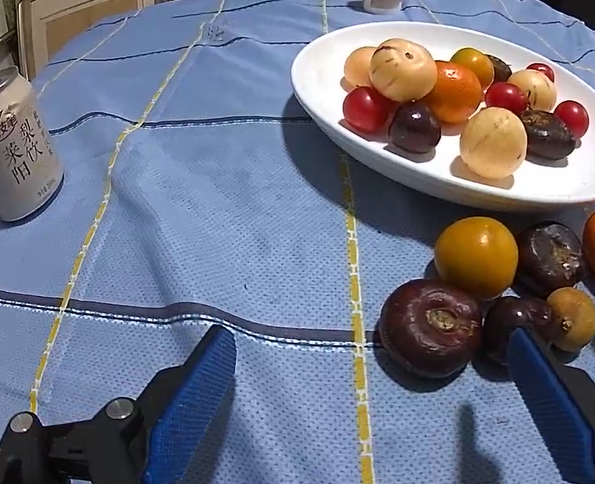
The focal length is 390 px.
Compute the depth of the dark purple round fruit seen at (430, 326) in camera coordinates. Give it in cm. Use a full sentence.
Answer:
The range from the camera to the dark purple round fruit seen at (430, 326) is 13.6cm.
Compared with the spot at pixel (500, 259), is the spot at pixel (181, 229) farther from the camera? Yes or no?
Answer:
Yes.
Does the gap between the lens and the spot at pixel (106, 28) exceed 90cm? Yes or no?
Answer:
No.
